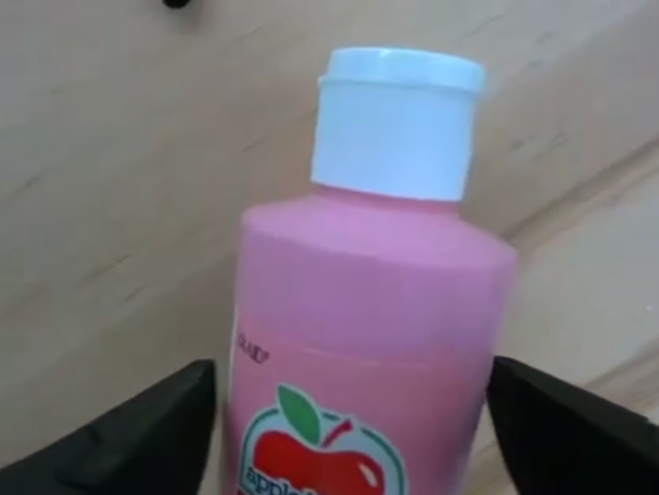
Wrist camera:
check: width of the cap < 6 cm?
Yes.
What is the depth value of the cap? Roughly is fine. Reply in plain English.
The range from the camera to the cap is 8 cm.
